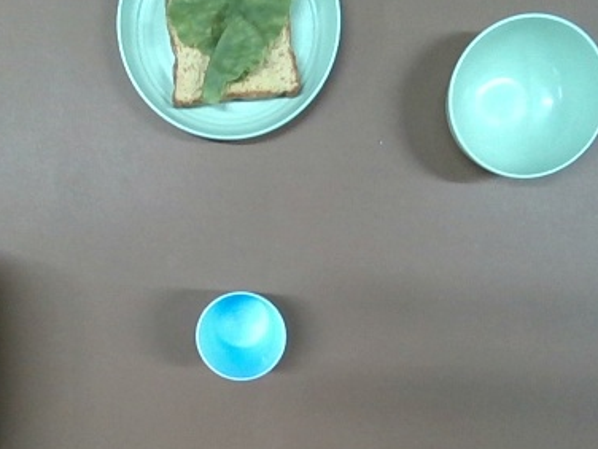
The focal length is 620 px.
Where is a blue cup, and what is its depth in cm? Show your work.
Pixel: (240, 328)
Edge pixels: (196, 335), (285, 335)
Size in pixels = 285 - 196 = 89 px
True size ~ 8.4 cm
Distance from the camera = focal length * true size / size in pixels = 620 * 8.4 / 89 = 58.5 cm
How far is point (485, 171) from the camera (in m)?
0.58
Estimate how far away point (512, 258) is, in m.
0.59
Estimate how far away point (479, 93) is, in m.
0.55
